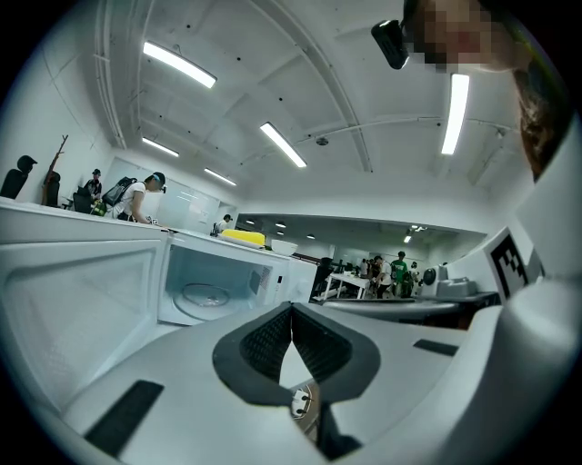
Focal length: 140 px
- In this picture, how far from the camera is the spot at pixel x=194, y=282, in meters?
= 0.471
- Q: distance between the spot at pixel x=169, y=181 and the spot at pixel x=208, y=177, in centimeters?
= 154.5
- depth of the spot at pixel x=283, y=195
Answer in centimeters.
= 450.8
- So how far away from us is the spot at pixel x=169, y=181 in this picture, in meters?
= 3.928
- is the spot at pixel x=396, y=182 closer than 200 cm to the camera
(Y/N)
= N.
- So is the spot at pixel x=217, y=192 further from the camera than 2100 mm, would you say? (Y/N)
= Y.
